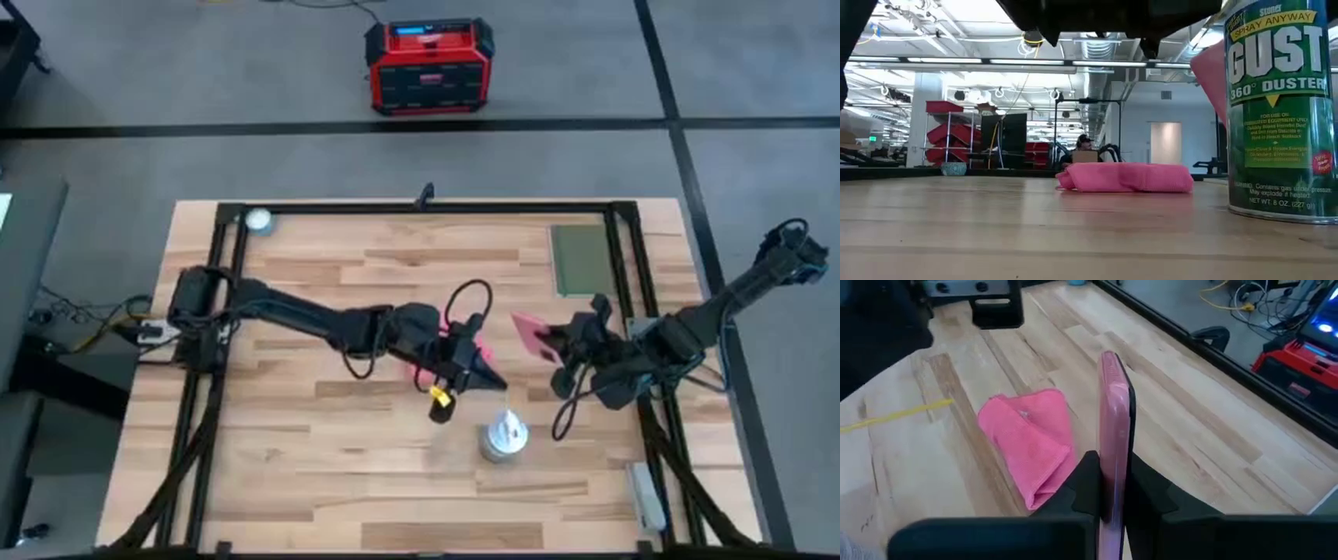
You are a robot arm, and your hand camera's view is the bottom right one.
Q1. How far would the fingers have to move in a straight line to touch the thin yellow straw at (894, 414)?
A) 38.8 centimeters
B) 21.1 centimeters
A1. A

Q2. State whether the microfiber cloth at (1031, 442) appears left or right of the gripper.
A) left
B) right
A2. A

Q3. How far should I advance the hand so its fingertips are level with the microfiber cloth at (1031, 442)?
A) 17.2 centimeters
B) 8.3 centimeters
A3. A

